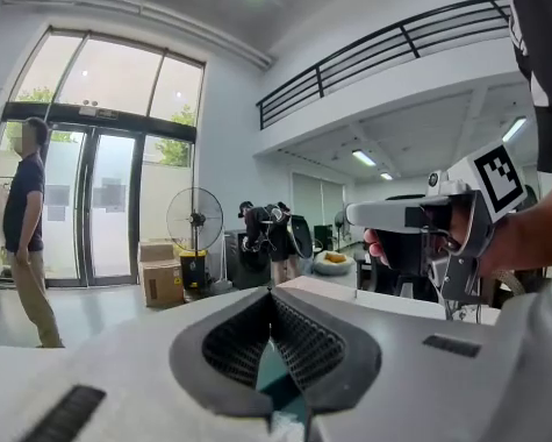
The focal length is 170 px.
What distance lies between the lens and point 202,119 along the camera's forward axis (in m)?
2.844

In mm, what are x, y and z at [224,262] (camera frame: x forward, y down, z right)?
(2751, 675, -816)

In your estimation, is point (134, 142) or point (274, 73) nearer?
point (134, 142)

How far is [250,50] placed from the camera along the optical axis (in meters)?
2.974

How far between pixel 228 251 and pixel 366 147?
12.838ft

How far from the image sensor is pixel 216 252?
10.081ft

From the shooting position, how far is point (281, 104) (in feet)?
10.593

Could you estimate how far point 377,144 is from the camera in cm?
360.9

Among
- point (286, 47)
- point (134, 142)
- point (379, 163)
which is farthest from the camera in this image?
point (379, 163)

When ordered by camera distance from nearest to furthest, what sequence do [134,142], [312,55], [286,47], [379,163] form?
[134,142], [312,55], [286,47], [379,163]

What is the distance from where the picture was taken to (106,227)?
6.736ft

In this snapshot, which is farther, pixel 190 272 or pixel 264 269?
pixel 264 269

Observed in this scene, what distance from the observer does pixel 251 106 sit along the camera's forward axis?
355.8 centimetres

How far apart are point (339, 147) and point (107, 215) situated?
487.0cm

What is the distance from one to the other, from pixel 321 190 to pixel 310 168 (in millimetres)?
969

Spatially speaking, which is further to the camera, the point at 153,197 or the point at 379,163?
the point at 379,163

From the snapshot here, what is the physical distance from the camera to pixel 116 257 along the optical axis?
2180 millimetres

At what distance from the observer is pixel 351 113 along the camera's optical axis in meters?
2.104

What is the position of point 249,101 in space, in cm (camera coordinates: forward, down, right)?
(351.6, -277.9, -61.4)

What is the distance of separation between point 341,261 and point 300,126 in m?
3.153

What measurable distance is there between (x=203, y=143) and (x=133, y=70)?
81.88 inches

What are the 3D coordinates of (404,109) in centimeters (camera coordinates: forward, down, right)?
(216.9, -175.3, 214.6)

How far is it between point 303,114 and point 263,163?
5.038 ft
